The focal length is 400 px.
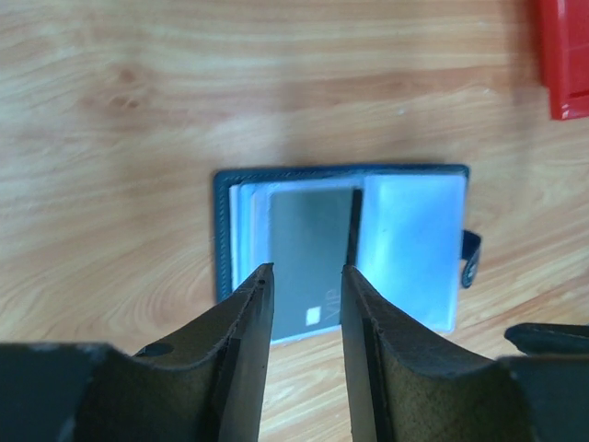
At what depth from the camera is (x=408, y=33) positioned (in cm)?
21.6

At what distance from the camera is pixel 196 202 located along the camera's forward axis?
0.644 ft

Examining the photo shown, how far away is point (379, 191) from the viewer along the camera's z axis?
21.9cm

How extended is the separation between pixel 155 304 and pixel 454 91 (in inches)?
8.34

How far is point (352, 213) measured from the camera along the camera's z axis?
0.722ft

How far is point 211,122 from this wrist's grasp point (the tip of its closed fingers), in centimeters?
8.7

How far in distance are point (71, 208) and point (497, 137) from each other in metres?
0.26

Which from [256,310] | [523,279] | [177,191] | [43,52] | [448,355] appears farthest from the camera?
[523,279]

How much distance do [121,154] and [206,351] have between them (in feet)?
0.43

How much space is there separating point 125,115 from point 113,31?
3.2 cm

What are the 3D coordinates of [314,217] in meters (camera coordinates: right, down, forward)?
(0.011, -0.002, 0.212)

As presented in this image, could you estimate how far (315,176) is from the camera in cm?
20.8

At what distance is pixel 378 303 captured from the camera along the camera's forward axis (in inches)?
4.04

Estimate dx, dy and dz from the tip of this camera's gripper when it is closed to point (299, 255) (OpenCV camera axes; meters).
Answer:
(-0.002, 0.000, 0.067)

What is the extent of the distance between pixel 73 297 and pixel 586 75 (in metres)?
0.30

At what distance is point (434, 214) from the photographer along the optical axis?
23.0cm

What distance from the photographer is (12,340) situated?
18.1 cm

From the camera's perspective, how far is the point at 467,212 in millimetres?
280

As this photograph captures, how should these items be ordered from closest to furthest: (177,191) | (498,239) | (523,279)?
(177,191) < (498,239) < (523,279)

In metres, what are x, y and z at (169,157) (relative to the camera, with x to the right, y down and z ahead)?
(-0.057, -0.029, 0.185)

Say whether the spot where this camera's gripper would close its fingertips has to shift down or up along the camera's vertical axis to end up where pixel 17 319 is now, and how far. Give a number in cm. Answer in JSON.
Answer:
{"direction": "down", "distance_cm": 2.5}

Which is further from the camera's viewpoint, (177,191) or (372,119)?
(372,119)

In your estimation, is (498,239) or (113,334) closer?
(113,334)

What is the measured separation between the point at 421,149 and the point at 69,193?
192mm

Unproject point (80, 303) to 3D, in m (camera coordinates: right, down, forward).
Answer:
(-0.100, 0.039, 0.188)

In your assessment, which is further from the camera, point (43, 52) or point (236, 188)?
point (236, 188)

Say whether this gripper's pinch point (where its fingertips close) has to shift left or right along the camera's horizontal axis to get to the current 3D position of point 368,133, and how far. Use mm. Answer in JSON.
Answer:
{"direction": "right", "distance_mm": 38}
